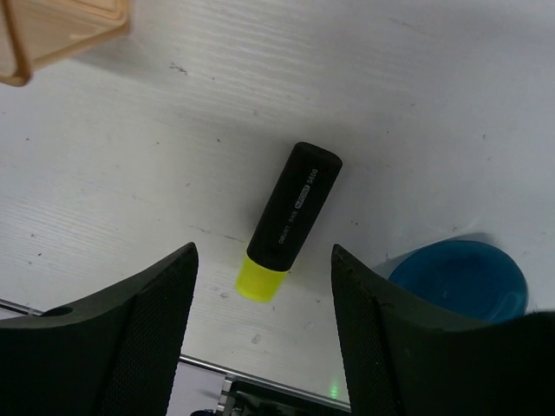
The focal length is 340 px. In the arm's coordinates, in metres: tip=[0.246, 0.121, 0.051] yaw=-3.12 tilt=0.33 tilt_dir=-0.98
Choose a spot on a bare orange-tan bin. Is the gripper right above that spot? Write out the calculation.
Bare orange-tan bin: pixel (43, 32)
Spot straight below the gripper: (276, 212)
Error right in the image ≈ -0.107 m
Error up in the image ≈ 0.078 m
Image right, in the arm's axes = (cos(yaw), sin(yaw)) = (cos(-3.12), sin(-3.12)) = (-1.000, -0.022)
Image up, in the arm's axes = (-sin(yaw), cos(yaw)) = (0.022, -1.000)
Move = error right · image right + error up · image up = -0.107 · (-1.000, -0.022) + 0.078 · (0.022, -1.000) = (0.109, -0.076) m
Target = tip + move = (0.246, 0.121) + (0.109, -0.076) = (0.355, 0.045) m
Length of the move = √(0.109² + (-0.076)²) = 0.133 m
Lined up (within 0.02 m)? 0.133 ≥ 0.02, so no
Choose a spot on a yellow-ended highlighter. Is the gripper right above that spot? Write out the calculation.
Yellow-ended highlighter: pixel (310, 171)
Spot straight below the gripper: (276, 212)
Error right in the image ≈ 0.016 m
Error up in the image ≈ 0.025 m
Image right, in the arm's axes = (cos(yaw), sin(yaw)) = (cos(-3.12), sin(-3.12)) = (-1.000, -0.022)
Image up, in the arm's axes = (-sin(yaw), cos(yaw)) = (0.022, -1.000)
Move = error right · image right + error up · image up = 0.016 · (-1.000, -0.022) + 0.025 · (0.022, -1.000) = (-0.015, -0.025) m
Target = tip + move = (0.246, 0.121) + (-0.015, -0.025) = (0.231, 0.096) m
Length of the move = √((-0.015)² + (-0.025)²) = 0.029 m
Lined up (within 0.02 m)? 0.029 ≥ 0.02, so no
